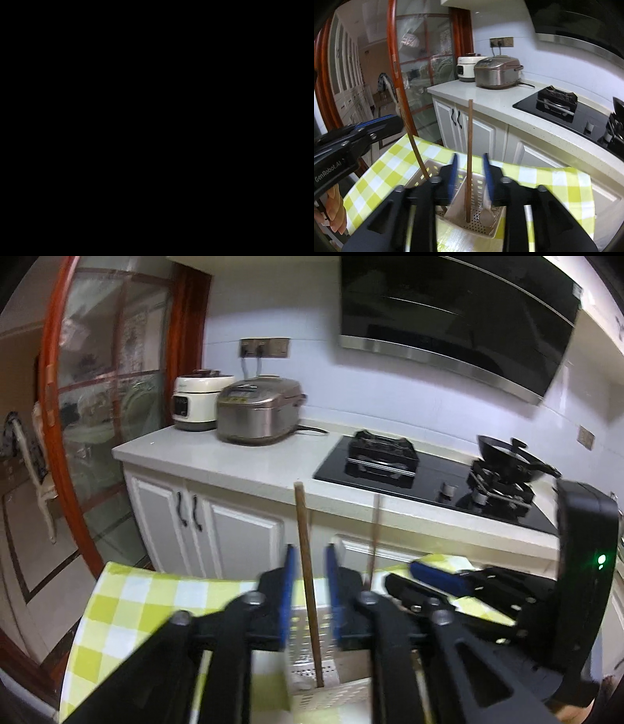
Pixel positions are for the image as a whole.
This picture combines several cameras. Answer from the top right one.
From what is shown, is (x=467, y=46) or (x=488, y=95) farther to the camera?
(x=467, y=46)

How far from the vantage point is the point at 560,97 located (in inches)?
16.95

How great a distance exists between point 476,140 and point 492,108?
290 millimetres

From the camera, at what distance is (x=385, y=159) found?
0.39m

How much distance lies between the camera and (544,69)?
0.69 m

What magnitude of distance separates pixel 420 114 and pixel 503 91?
2.896ft

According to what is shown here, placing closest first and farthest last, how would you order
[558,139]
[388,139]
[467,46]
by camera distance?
[558,139]
[467,46]
[388,139]

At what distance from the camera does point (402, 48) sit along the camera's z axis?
0.76 m

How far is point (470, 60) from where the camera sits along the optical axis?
0.84m

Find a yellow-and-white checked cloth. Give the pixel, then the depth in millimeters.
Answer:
[556,186], 253 millimeters

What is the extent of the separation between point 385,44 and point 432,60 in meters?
4.34

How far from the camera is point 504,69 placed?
0.64 meters

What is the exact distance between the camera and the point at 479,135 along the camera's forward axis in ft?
2.23

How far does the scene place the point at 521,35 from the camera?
67.2 cm

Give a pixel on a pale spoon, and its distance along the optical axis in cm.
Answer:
[485,215], 17.3 cm

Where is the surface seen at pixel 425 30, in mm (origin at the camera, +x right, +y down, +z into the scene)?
(-431, -946, 812)

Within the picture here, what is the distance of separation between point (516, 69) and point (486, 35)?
1.935 ft

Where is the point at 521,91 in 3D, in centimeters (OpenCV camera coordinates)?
(32.4, -23.2, 67.7)

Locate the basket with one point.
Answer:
(494, 229)
